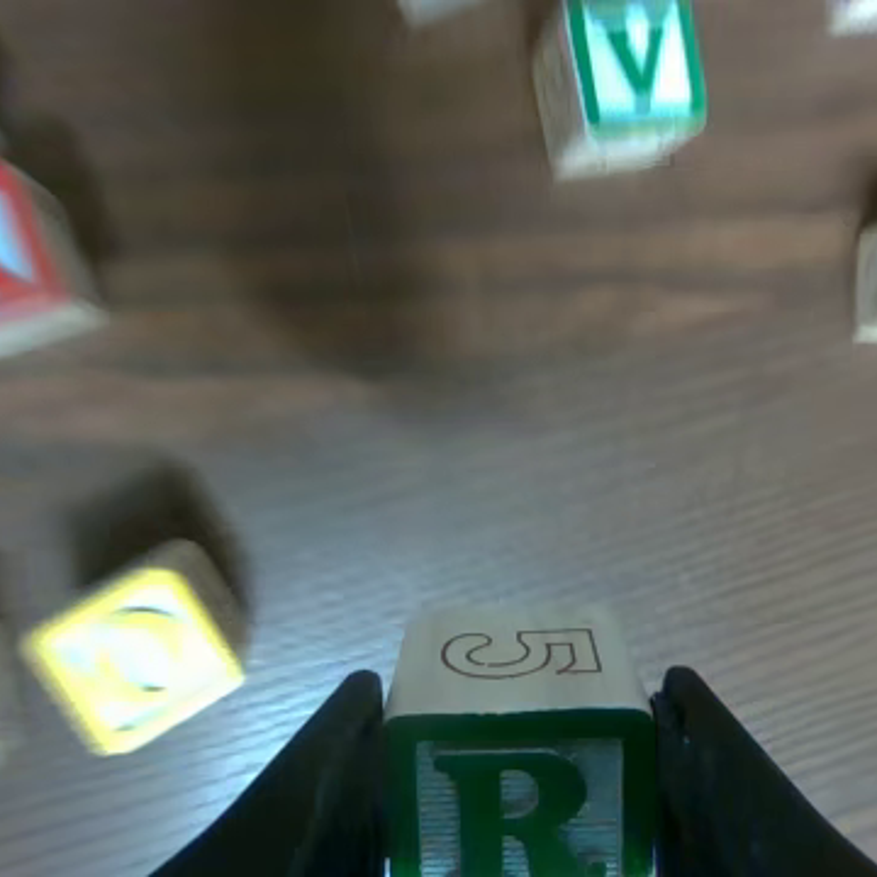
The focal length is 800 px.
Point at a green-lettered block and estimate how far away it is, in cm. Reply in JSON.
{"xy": [615, 64], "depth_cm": 17.4}
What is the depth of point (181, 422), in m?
0.185
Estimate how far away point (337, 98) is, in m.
0.190
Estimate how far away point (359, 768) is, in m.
0.077
